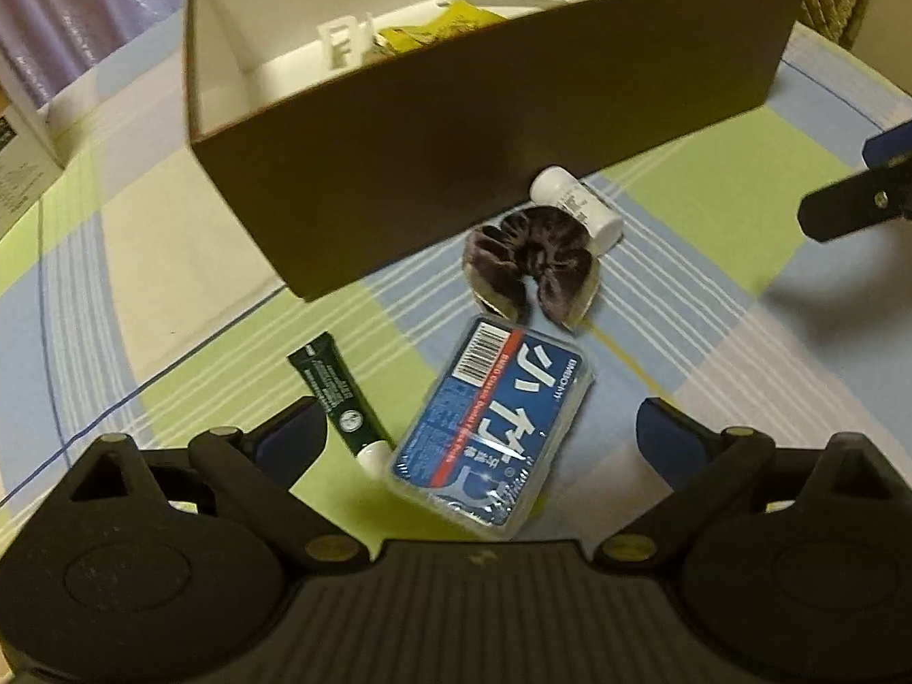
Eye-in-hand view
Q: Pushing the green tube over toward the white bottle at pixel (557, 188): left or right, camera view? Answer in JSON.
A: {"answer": "right"}
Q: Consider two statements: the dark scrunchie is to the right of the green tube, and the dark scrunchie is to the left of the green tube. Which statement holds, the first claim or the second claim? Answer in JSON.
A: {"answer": "the first claim"}
